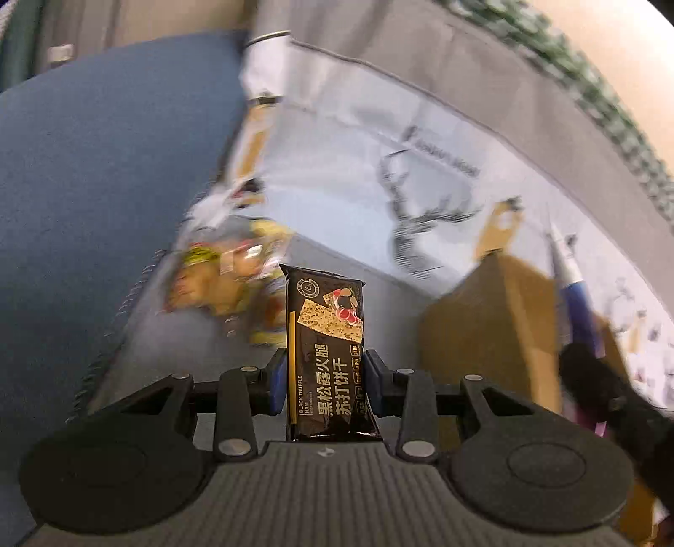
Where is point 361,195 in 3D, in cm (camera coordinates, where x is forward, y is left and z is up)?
(43.8, -4.7, 12.1)

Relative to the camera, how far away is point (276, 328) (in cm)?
25.3

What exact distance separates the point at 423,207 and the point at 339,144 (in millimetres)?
159

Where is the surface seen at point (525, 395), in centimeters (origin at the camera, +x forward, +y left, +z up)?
(17.1, -13.3, -7.8)

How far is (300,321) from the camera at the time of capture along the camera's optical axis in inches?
5.73

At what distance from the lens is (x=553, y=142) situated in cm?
39.3

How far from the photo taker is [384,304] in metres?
0.346

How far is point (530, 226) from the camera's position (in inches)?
18.15

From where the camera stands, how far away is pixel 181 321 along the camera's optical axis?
0.797 feet

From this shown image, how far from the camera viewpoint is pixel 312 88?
14.87 inches

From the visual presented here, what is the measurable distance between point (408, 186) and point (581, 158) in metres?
0.354

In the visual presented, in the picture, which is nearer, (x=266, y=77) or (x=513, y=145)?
(x=266, y=77)

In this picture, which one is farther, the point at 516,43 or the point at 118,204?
the point at 516,43

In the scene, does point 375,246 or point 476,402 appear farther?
point 375,246

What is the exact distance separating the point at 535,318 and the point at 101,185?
0.438 m

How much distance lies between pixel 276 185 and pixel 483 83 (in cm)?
35.2

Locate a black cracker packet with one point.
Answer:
[326, 358]

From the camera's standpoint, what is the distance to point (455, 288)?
31.0cm
